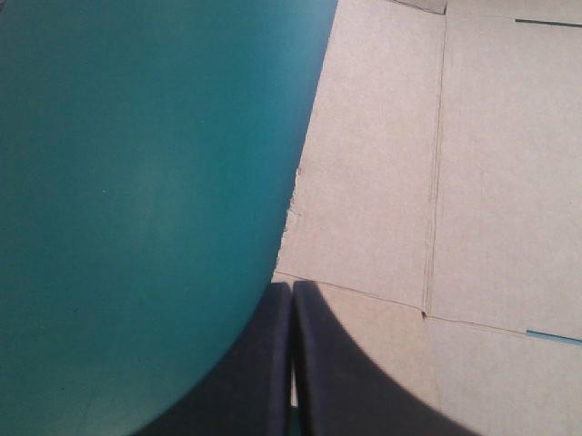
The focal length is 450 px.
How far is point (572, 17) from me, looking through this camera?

~376mm

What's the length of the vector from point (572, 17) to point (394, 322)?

~302mm

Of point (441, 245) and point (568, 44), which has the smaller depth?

point (441, 245)

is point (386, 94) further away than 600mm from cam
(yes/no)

no

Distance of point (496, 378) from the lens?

~252mm

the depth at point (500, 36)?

~372mm

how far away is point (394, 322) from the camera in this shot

~270mm

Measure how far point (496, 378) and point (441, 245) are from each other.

~81mm

